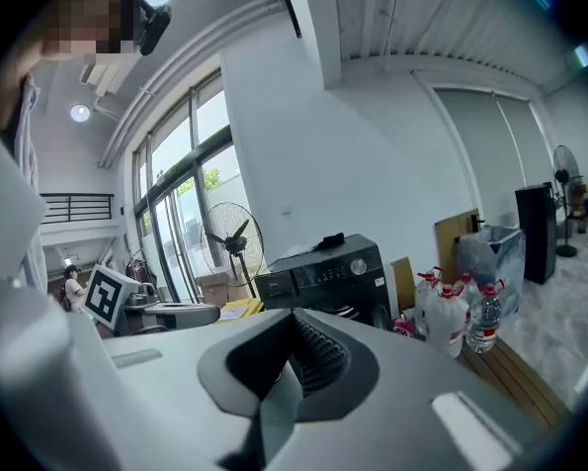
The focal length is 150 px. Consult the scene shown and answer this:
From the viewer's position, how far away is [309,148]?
1.345m

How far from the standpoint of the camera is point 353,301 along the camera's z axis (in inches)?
23.87

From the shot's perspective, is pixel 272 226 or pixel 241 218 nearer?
pixel 241 218

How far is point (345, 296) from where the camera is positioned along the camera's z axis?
612mm

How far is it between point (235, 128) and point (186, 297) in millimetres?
3122

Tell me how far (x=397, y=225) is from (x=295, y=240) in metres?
0.980

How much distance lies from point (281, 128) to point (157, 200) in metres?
2.956

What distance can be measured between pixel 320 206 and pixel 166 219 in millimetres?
2991

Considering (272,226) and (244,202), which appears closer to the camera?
(272,226)

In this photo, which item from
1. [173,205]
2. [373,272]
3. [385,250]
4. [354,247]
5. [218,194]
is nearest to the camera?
[373,272]

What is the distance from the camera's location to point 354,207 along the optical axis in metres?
1.301

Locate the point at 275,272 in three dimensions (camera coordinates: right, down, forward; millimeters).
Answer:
(-89, 175, 691)

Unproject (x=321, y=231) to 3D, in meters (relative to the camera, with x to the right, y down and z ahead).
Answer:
(0.263, -0.043, 1.404)

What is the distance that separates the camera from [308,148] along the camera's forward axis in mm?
1348

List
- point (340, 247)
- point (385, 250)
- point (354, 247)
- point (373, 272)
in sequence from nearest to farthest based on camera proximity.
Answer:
1. point (373, 272)
2. point (354, 247)
3. point (340, 247)
4. point (385, 250)

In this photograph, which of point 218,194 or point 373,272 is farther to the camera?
point 218,194

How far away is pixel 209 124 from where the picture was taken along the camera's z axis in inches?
76.91

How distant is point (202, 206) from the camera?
6.974ft

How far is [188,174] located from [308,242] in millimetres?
2380

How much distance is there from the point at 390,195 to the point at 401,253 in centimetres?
55.0

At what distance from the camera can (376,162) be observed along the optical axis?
1.201m

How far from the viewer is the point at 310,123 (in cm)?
130.7

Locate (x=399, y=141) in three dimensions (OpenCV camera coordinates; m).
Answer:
(1.005, -0.905, 1.111)
